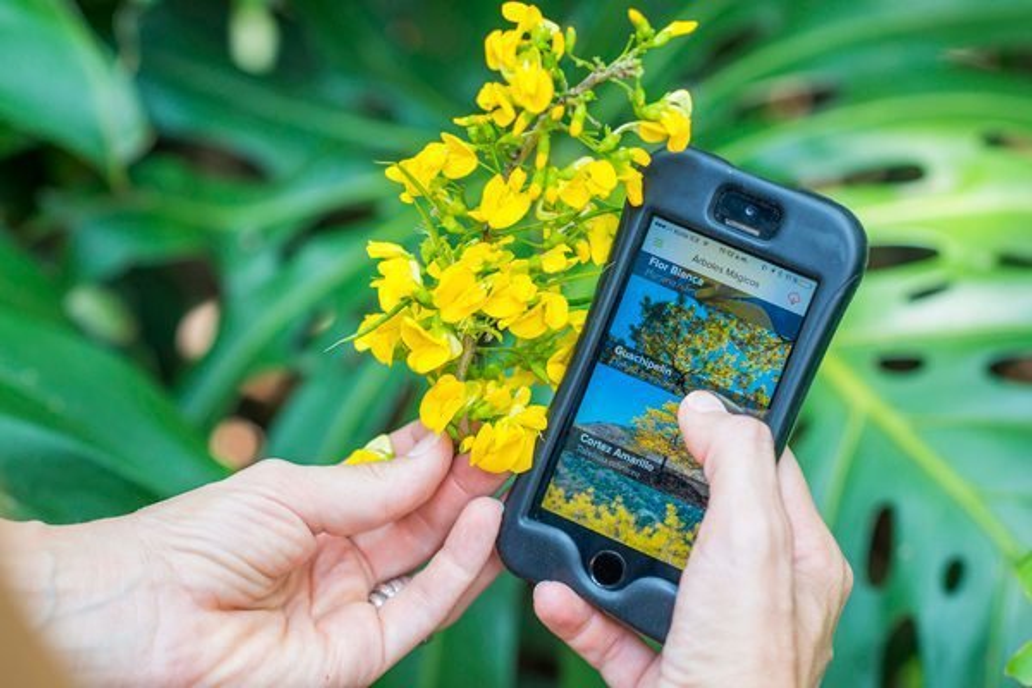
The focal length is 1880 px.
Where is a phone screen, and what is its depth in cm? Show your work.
Pixel: (652, 375)
Edge pixels: (601, 534), (738, 251)
Apparent size = sqrt((738 - 601)^2 + (534 - 251)^2) = 314 px
True size ≈ 8.7 cm
Distance = focal length * true size / apparent size = 1880 * 8.7 / 314 = 52.1 cm
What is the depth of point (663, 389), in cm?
51.9
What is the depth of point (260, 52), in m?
0.74
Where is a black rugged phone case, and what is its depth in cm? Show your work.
Pixel: (685, 205)
Edge pixels: (540, 580), (785, 188)
Apparent size = sqrt((785 - 540)^2 + (580 - 188)^2) = 462 px
True size ≈ 12.7 cm
Distance = focal length * true size / apparent size = 1880 * 12.7 / 462 = 51.7 cm
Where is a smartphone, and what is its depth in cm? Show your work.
Pixel: (664, 343)
Edge pixels: (568, 583), (774, 184)
Apparent size = sqrt((774 - 568)^2 + (583 - 184)^2) = 449 px
True size ≈ 12.4 cm
Distance = focal length * true size / apparent size = 1880 * 12.4 / 449 = 51.9 cm
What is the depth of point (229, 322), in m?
0.69
